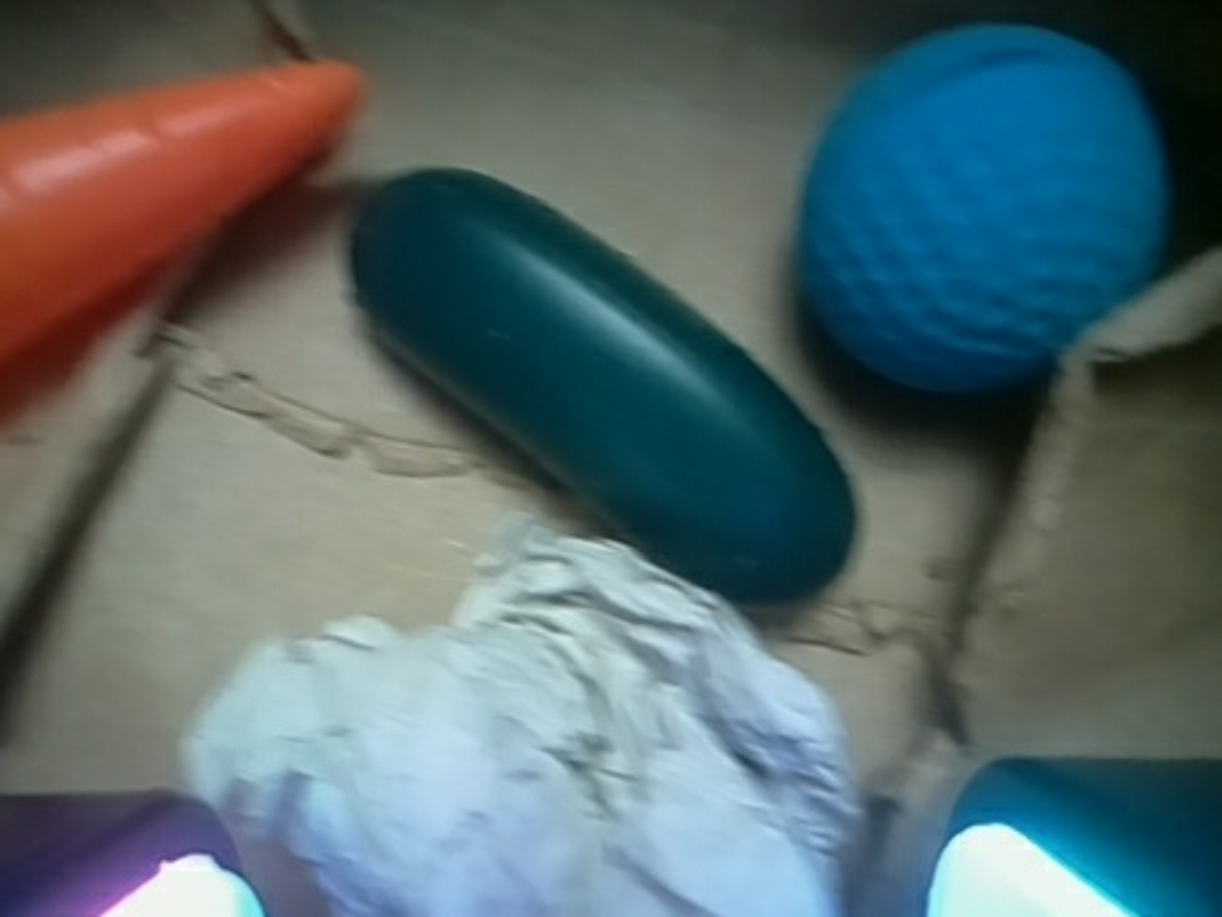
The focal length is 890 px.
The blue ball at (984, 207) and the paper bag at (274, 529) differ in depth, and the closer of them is the blue ball.
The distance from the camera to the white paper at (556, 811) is 7.3 centimeters.
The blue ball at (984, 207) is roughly 3.9 centimeters across.
